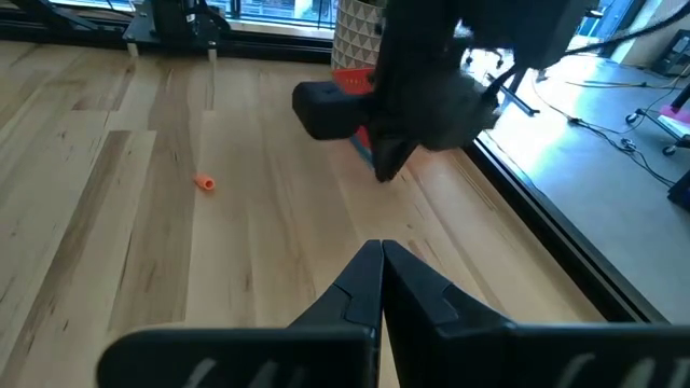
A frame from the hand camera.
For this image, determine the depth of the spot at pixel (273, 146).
approximately 0.39 m
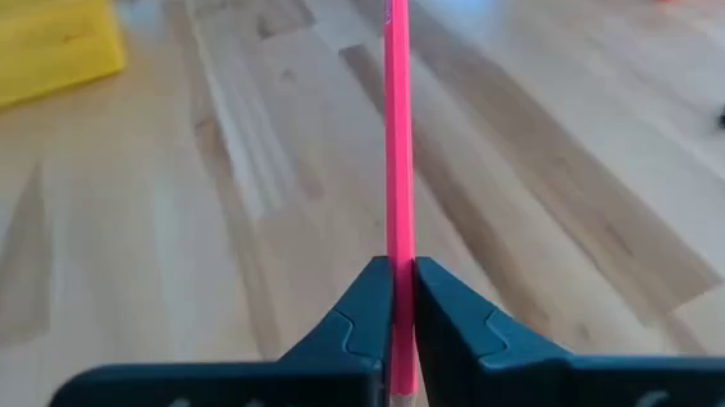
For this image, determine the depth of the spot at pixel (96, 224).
approximately 0.21 m
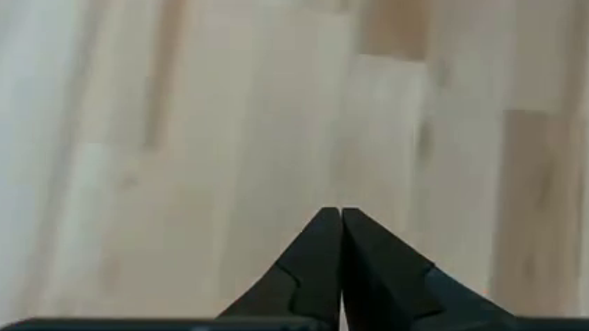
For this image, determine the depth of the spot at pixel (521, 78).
approximately 0.24 m
